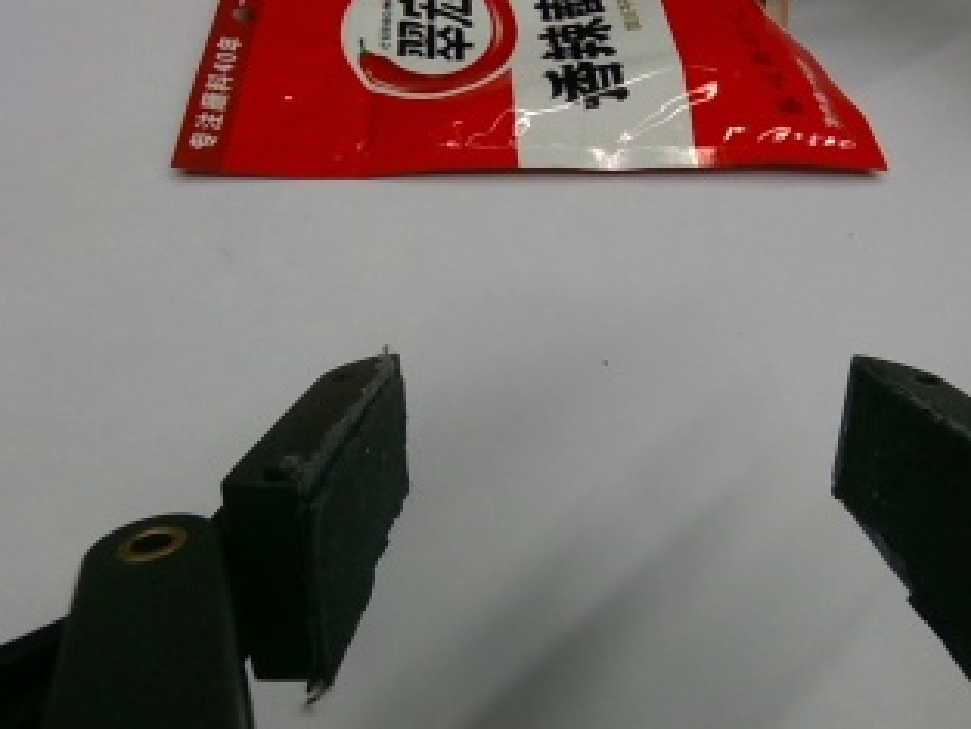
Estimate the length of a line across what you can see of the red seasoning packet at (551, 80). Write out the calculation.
Actual size ≈ 21.8 cm
Endpoints: (196, 80), (829, 80)
Apparent size = 829 − 196 = 633 px
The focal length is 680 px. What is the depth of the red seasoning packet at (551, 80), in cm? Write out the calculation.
Depth = focal length × actual size ÷ apparent size = 680 × 21.8 ÷ 633 = 23.4 cm
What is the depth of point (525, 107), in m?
0.225
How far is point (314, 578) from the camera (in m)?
0.068
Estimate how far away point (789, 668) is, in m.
0.136
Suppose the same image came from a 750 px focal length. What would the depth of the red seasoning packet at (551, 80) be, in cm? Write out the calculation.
Depth = focal length × actual size ÷ apparent size = 750 × 21.8 ÷ 633 = 25.8 cm
